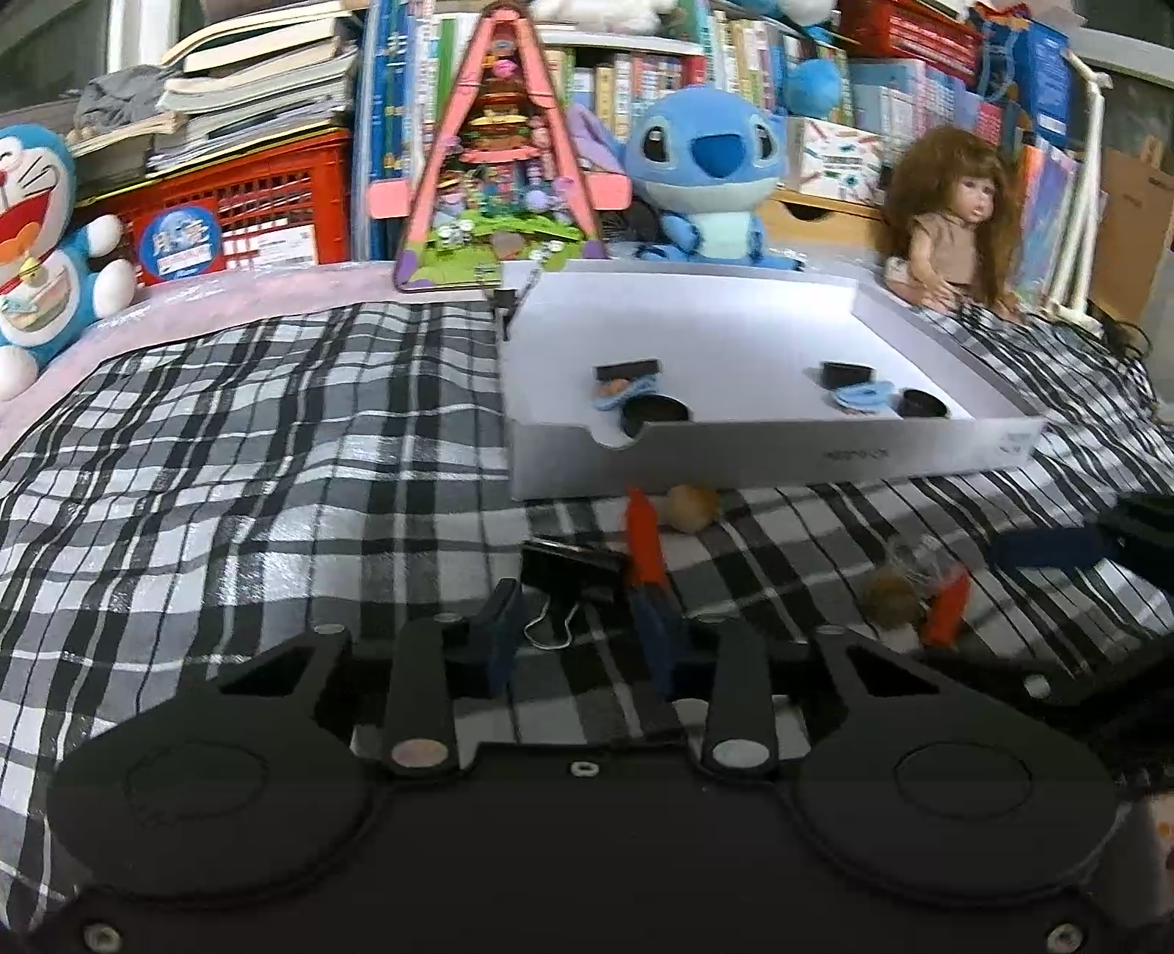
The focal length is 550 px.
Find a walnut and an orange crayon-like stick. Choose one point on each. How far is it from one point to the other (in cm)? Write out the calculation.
Walnut: pixel (694, 506), depth ≈ 19.6 cm
Orange crayon-like stick: pixel (644, 539), depth ≈ 18.8 cm
Offset across the image ≈ 2.2 cm
Depth offset = 19.6 - 18.8 = 0.8 cm
Distance = sqrt(offset across the image^2 + depth offset^2) = sqrt(2.2^2 + 0.8^2) = 2.3 cm
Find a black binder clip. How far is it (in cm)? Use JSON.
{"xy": [573, 565], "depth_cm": 16.7}
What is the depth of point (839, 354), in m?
0.342
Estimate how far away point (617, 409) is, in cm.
26.1
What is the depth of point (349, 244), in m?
0.468
